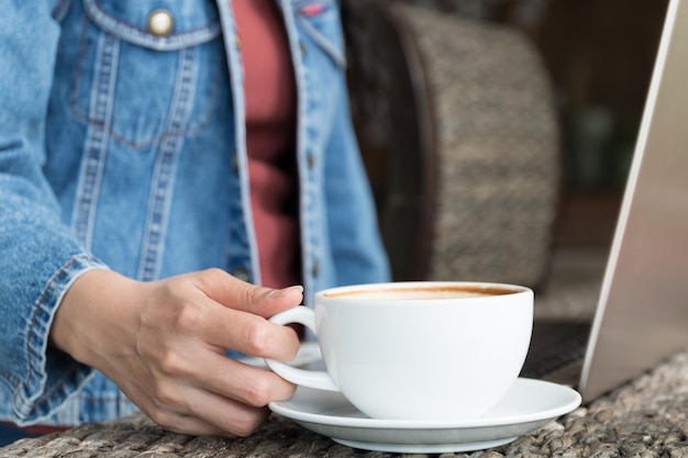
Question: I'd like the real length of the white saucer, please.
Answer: 5.8 in

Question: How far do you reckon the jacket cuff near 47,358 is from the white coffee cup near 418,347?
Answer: 10.4 in

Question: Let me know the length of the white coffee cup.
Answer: 4.9 in

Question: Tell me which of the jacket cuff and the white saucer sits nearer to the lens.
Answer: the white saucer

